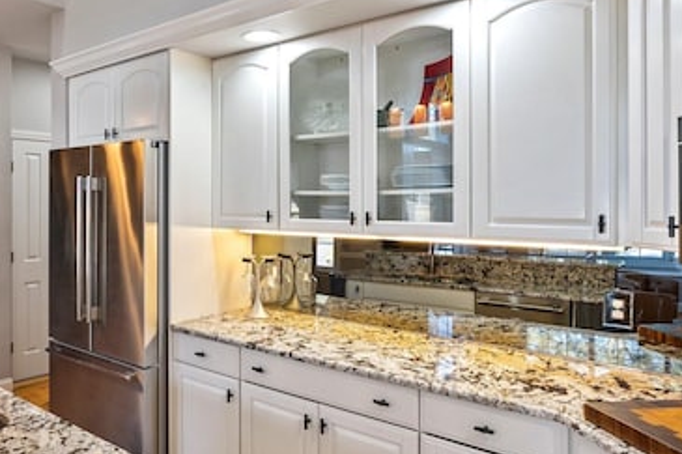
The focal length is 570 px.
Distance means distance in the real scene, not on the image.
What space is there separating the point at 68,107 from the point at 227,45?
122cm

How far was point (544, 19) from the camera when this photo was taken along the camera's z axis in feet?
6.76

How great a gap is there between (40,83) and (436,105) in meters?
3.60

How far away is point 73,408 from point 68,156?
143cm

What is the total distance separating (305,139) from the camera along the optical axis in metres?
2.67

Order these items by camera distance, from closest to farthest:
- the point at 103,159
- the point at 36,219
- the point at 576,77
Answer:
the point at 576,77
the point at 103,159
the point at 36,219

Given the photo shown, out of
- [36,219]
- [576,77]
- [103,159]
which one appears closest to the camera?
[576,77]

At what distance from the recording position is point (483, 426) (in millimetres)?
1901

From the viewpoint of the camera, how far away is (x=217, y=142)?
2.90 metres

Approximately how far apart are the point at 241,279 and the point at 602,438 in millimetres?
1942

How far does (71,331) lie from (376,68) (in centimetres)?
214

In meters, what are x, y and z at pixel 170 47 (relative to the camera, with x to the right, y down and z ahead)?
(-0.85, -0.89, 2.68)

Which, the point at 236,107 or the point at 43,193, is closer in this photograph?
the point at 236,107

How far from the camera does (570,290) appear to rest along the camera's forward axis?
241 centimetres

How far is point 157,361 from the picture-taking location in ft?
8.99

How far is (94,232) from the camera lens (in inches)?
110

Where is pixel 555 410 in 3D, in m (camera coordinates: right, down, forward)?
(0.59, 0.52, 1.79)

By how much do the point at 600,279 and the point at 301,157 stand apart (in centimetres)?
130

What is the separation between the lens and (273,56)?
2.69m

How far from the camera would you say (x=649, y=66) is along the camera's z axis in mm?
1876

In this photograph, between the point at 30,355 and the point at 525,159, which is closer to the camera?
the point at 525,159

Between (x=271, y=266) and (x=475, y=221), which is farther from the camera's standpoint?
(x=271, y=266)

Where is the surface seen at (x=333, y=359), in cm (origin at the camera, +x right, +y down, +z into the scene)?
(-4, 50, 220)
